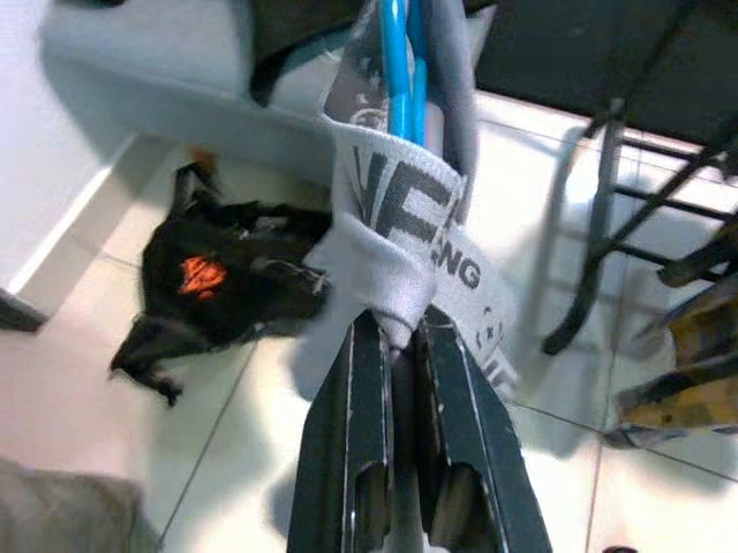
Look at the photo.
- Depth reading at the point at 540,288? (Unit: centimeters) Answer in a sentence.
- The camera sees the point at 540,288 at a depth of 88.5 cm.
- Which one is closer to the lens, the point at 637,312 or the point at 426,434, in this image? Answer in a sentence.
- Of the point at 637,312 and the point at 426,434, nearest the camera position is the point at 426,434.
- I'd like the distance from the camera to the point at 261,37. (Unit: centimeters) Answer in a sentence.
- From the lens, the point at 261,37 is about 56.6 cm away.
- Say the depth of the point at 490,504. (Unit: centimeters) Tell me briefly.
- The depth of the point at 490,504 is 6.2 cm.
- Depth estimate for the point at 279,243, please. (Unit: centimeters) Tell me briefly.
- The point at 279,243 is at a depth of 82.8 cm.
